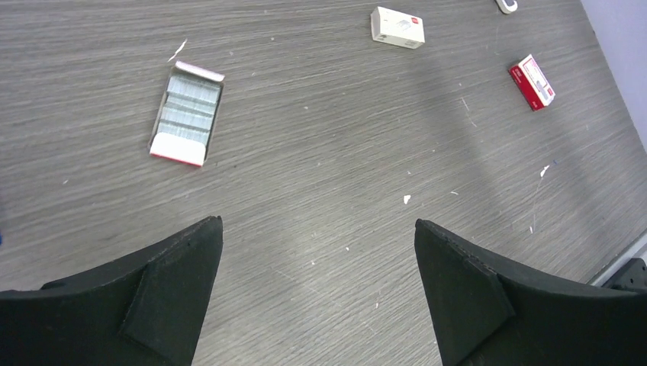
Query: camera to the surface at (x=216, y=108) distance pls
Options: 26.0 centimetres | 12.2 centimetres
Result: 26.0 centimetres
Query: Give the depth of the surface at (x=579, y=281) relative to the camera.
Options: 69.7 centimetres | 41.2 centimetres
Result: 41.2 centimetres
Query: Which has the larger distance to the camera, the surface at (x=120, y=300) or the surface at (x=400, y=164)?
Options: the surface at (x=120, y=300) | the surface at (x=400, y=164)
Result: the surface at (x=400, y=164)
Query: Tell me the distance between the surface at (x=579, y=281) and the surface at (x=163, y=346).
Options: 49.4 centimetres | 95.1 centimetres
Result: 49.4 centimetres
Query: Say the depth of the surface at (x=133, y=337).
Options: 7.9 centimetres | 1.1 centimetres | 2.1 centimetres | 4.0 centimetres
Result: 7.9 centimetres
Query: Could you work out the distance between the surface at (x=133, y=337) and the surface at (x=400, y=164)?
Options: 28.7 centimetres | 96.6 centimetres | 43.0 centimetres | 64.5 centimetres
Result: 28.7 centimetres
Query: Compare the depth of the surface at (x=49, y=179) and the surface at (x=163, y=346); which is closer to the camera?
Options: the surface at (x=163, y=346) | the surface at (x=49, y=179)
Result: the surface at (x=163, y=346)
